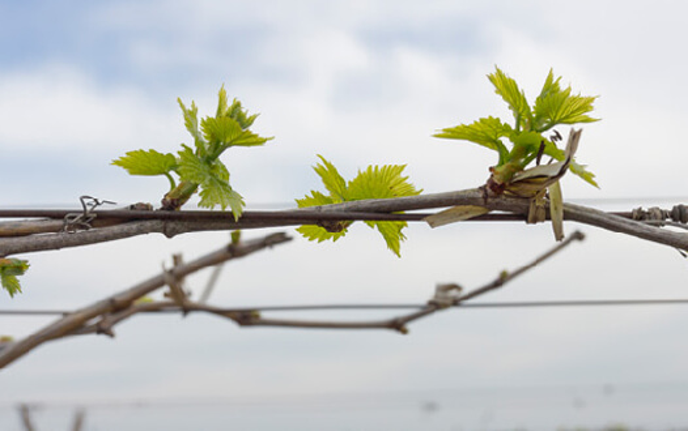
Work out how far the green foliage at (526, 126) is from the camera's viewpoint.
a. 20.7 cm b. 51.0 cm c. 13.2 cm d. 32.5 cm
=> b
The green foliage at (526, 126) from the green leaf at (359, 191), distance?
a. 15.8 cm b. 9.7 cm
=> b
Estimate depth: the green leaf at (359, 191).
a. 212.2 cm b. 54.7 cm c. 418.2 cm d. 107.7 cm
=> b
